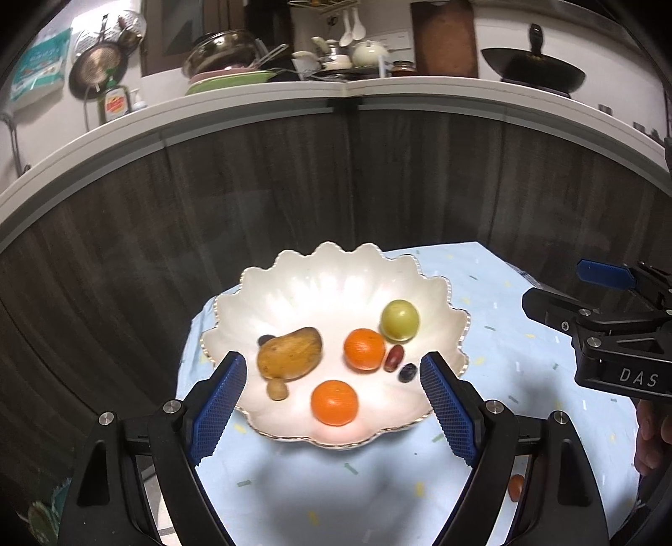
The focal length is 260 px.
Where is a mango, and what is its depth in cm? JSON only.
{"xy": [288, 357], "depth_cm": 25.0}
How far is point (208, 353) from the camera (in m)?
0.231
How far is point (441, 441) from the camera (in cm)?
20.3
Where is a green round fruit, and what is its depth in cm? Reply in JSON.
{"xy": [400, 321], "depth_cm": 28.2}
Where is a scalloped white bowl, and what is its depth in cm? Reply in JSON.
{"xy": [334, 290], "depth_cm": 37.0}
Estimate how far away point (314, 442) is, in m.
0.166
